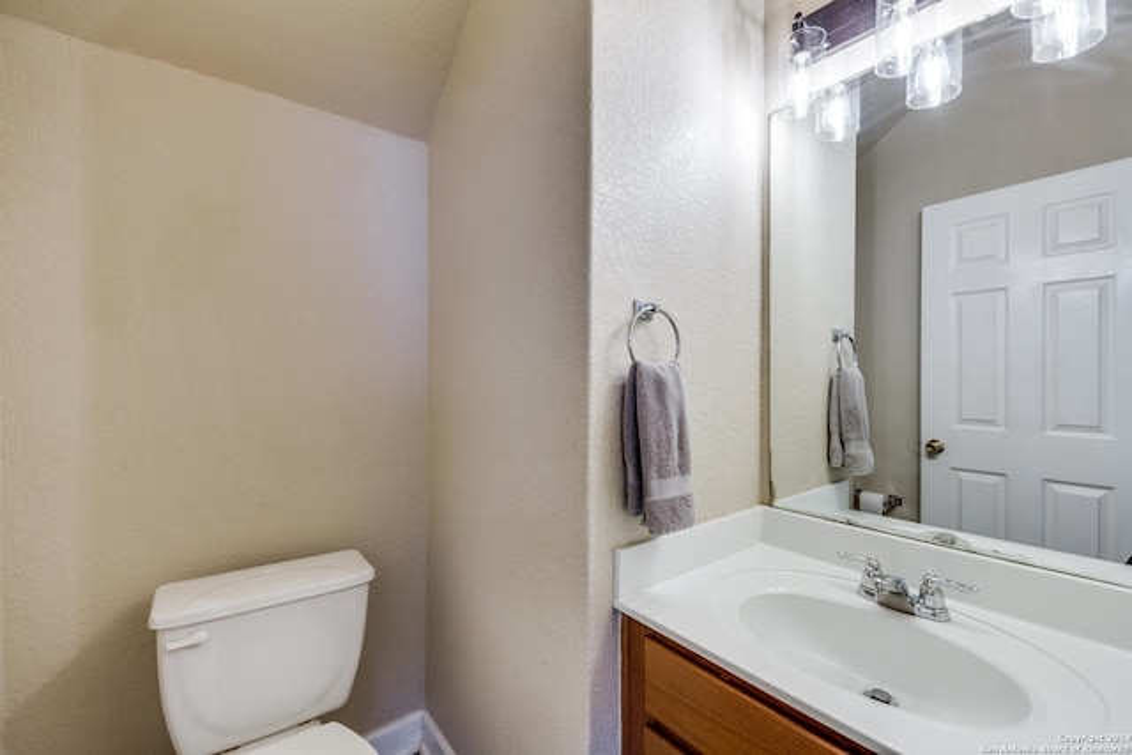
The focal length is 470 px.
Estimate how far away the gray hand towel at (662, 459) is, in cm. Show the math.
Opposite edges: (650, 362), (661, 535)
True size ≈ 35.3 cm
Apparent size = sqrt((661 - 650)^2 + (535 - 362)^2) = 173 px
Distance = focal length * true size / apparent size = 470 * 35.3 / 173 = 95.9 cm
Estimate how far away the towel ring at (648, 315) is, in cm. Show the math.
Opposite edges: (634, 299), (634, 362)
True size ≈ 13.5 cm
Apparent size = 362 - 299 = 63 px
Distance = focal length * true size / apparent size = 470 * 13.5 / 63 = 100.7 cm
